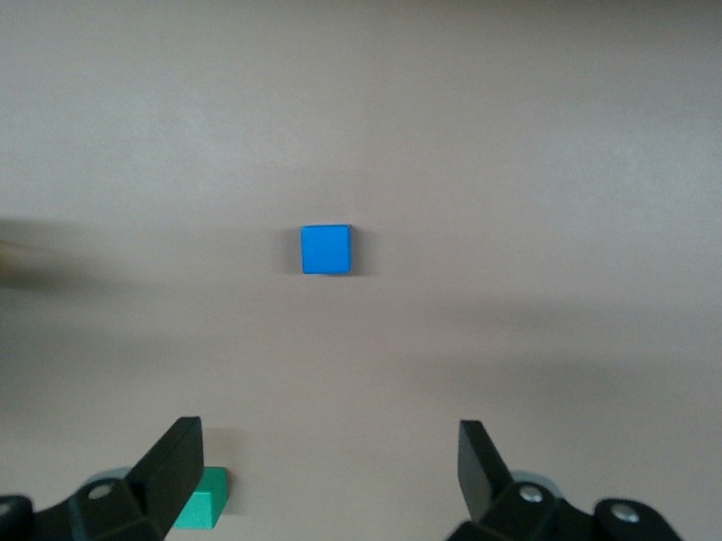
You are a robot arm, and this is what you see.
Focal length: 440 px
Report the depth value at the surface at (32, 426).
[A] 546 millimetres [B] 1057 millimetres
A
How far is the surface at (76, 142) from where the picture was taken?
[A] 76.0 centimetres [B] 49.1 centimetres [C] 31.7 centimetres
B
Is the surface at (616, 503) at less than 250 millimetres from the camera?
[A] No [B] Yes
B
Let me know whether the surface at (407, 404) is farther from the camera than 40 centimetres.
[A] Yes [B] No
A
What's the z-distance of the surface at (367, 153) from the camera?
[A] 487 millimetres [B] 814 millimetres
A
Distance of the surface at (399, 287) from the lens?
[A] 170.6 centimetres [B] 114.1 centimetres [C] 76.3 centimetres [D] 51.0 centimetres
D
